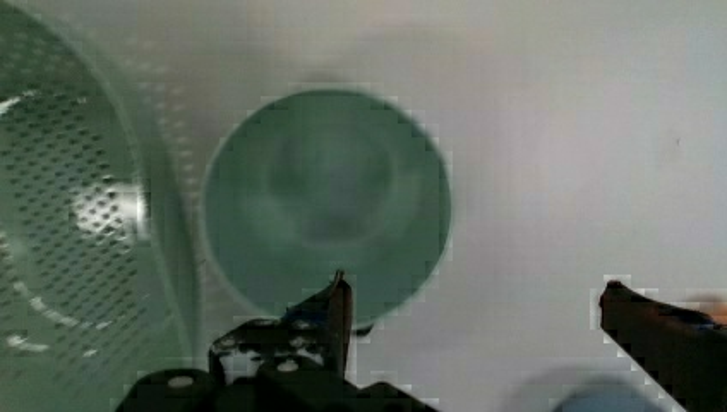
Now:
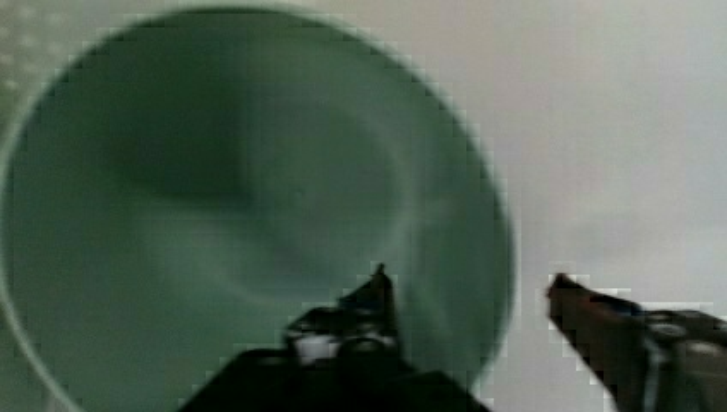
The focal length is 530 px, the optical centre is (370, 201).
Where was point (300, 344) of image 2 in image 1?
on the gripper
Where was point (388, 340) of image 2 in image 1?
on the gripper
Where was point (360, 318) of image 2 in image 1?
on the gripper
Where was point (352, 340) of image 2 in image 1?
on the gripper
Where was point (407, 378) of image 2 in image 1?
on the gripper
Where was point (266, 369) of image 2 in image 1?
on the gripper
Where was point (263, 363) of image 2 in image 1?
on the gripper
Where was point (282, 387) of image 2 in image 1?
on the gripper
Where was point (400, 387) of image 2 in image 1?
on the gripper
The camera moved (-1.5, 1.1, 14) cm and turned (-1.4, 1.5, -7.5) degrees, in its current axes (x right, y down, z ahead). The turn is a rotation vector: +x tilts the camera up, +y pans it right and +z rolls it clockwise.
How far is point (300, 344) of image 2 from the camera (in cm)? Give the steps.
Match in image 1: it moves with the camera, so can't triangulate
Estimated depth ≈ 11.2 cm
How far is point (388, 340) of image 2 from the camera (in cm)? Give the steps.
Match in image 1: it moves with the camera, so can't triangulate
Estimated depth ≈ 12.1 cm
